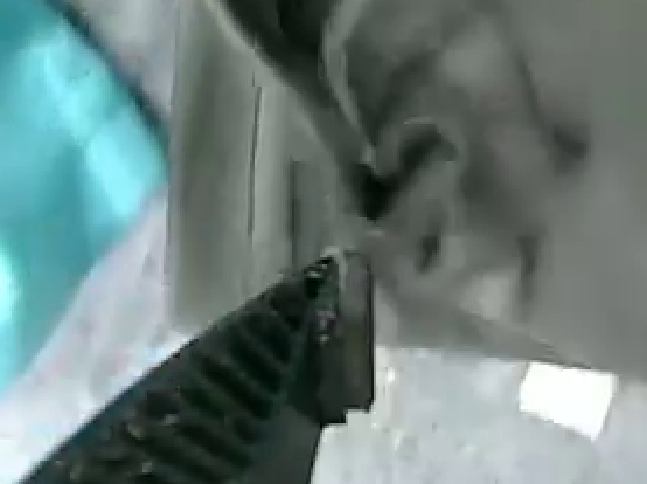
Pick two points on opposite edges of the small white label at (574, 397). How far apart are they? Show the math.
True size ≈ 1.7 cm
Edges: (525, 377), (607, 410)
Size in pixels = sqrt((607 - 525)^2 + (410 - 377)^2) = 88 px
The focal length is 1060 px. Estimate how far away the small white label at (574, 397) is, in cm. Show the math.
Depth = focal length * true size / size in pixels = 1060 * 1.7 / 88 = 20.5 cm
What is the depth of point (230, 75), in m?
0.156
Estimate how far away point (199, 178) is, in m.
0.161
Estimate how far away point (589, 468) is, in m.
0.197
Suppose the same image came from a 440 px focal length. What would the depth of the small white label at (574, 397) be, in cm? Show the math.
Depth = focal length * true size / size in pixels = 440 * 1.7 / 88 = 8.5 cm
